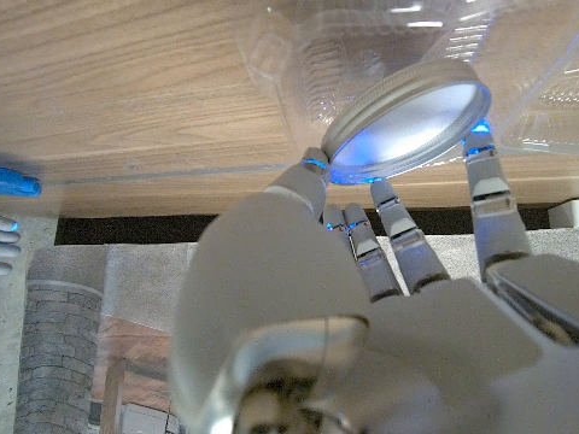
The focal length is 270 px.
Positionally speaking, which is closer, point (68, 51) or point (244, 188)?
point (68, 51)

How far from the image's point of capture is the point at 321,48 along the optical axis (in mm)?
178

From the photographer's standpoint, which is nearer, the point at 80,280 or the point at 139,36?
the point at 139,36

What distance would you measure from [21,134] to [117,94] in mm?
178

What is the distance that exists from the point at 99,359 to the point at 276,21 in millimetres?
790

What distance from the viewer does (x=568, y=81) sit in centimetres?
17.7

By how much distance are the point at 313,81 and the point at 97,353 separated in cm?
77.4

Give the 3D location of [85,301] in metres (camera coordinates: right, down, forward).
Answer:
(-0.502, 0.197, 0.717)

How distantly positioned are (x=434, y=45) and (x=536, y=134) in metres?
0.171

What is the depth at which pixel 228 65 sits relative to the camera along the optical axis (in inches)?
7.93

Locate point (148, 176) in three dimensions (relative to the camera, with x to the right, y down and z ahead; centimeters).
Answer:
(-21.4, -5.6, 44.5)

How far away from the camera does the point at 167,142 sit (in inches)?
12.95

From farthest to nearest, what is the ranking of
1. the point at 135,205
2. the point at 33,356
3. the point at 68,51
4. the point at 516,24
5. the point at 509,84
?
1. the point at 33,356
2. the point at 135,205
3. the point at 68,51
4. the point at 509,84
5. the point at 516,24

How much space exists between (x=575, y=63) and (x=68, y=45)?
0.340m

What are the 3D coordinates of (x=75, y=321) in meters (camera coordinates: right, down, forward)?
(-0.525, 0.241, 0.715)

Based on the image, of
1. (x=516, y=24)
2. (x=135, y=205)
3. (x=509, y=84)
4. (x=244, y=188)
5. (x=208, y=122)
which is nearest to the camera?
(x=516, y=24)

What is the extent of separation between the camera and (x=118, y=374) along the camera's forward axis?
645 mm

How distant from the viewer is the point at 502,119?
0.738ft

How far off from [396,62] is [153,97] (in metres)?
0.199

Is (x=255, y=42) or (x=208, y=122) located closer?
(x=255, y=42)

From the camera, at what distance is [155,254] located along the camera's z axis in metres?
0.672

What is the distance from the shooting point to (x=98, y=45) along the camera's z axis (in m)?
0.198

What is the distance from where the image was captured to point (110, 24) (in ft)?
0.593
